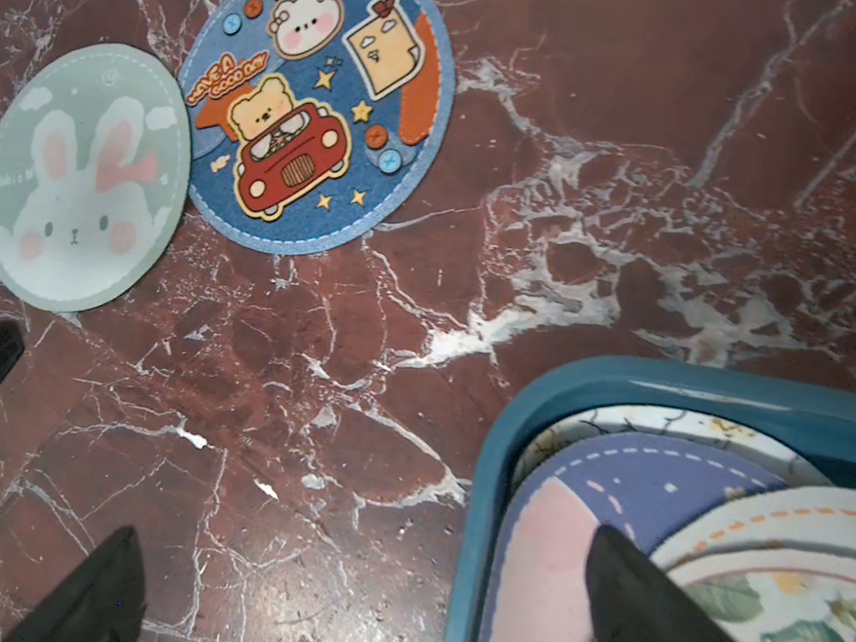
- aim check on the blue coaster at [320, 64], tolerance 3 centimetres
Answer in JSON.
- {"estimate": false}
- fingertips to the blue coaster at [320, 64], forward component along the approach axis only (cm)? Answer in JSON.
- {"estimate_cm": 26.6}
